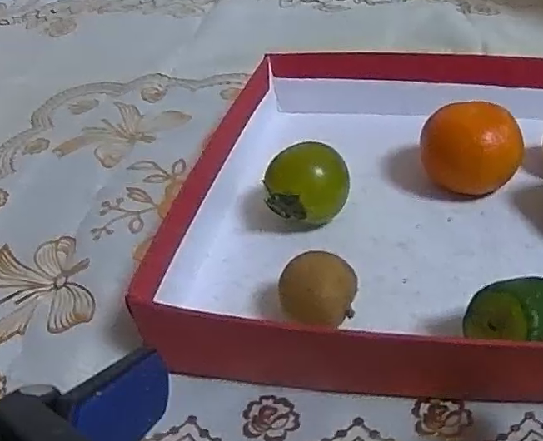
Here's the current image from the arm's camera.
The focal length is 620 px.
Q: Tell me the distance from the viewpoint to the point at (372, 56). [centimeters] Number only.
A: 31.8
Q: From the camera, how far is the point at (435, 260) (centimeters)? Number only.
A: 23.4
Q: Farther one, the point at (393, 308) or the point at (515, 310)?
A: point at (393, 308)
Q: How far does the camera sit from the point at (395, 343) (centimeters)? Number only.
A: 16.9
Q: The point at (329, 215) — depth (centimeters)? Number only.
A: 25.1
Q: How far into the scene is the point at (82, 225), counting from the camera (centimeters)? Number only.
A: 27.9
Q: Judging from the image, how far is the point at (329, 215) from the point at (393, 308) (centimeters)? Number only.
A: 5.1
